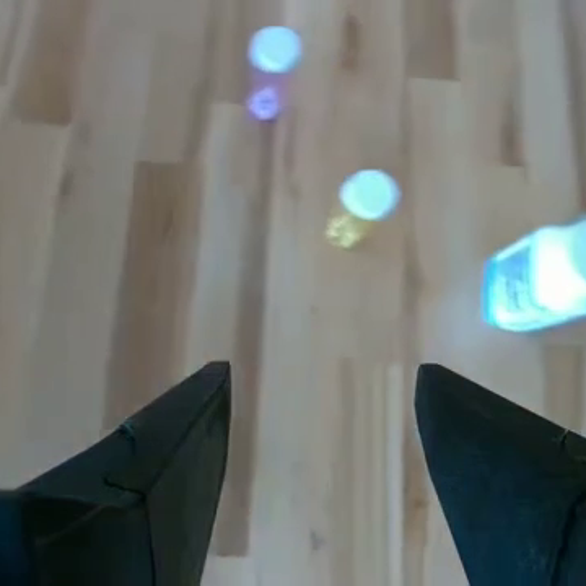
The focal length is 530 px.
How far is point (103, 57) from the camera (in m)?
0.35
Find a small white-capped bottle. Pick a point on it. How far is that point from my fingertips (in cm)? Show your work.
Where the fingertips would meet: pixel (334, 389), depth ≈ 11.0 cm
Small white-capped bottle: pixel (565, 267), depth ≈ 26.8 cm
Forward = object depth − fingertip depth = 26.8 − 11.0 = 15.8 cm
Right of the fingertips ≈ 13.3 cm
Down from the fingertips ≈ -3.4 cm
Straight-line distance = √(forward² + right² + down²) = √(15.8² + 13.3² + (-3.4)²) = 20.9 cm
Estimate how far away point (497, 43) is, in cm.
39.8
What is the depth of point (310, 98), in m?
0.36
